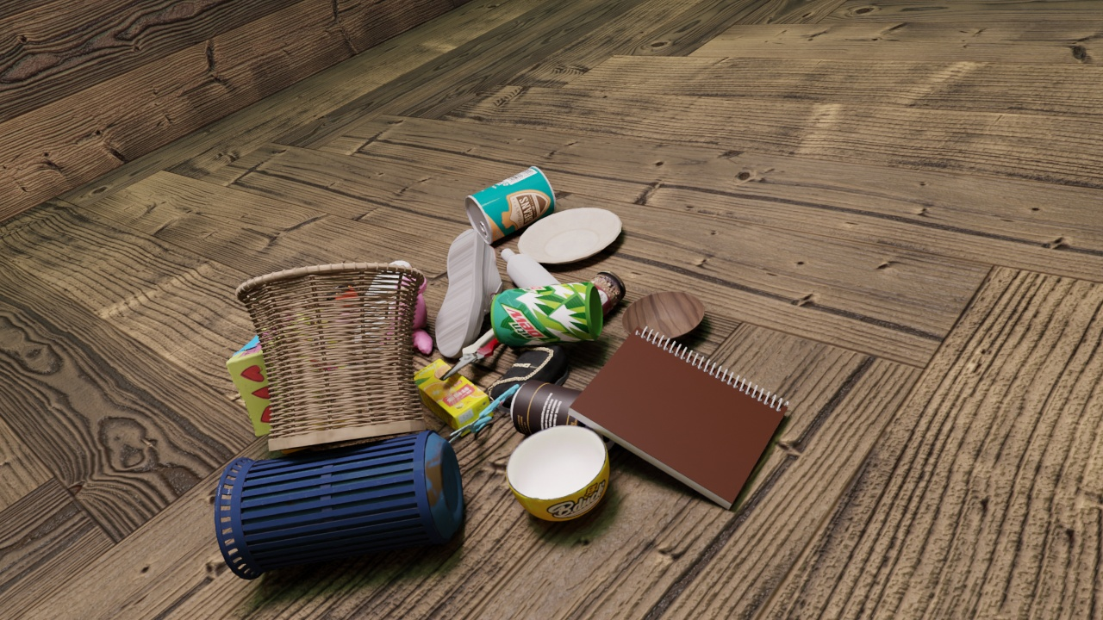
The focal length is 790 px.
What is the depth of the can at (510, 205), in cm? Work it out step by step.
Opposite edges: (470, 224), (551, 186)
Actual size ≈ 16.9 cm
Apparent size = sqrt((551 - 470)^2 + (224 - 186)^2) = 89 px
Distance = focal length * actual size / apparent size = 790 * 16.9 / 89 = 150.0 cm
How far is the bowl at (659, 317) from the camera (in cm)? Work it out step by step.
Opposite edges: (625, 309), (703, 318)
Actual size ≈ 11.2 cm
Apparent size = sqrt((703 - 625)^2 + (318 - 309)^2) = 79 px
Distance = focal length * actual size / apparent size = 790 * 11.2 / 79 = 112.0 cm
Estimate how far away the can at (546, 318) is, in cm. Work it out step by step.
Opposite edges: (490, 321), (603, 311)
Actual size ≈ 16.1 cm
Apparent size = sqrt((603 - 490)^2 + (321 - 311)^2) = 113 px
Distance = focal length * actual size / apparent size = 790 * 16.1 / 113 = 112.6 cm
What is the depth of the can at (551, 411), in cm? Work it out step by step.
Opposite edges: (513, 424), (584, 424)
Actual size ≈ 8.8 cm
Apparent size = 584 - 513 = 71 px
Distance = focal length * actual size / apparent size = 790 * 8.8 / 71 = 97.9 cm
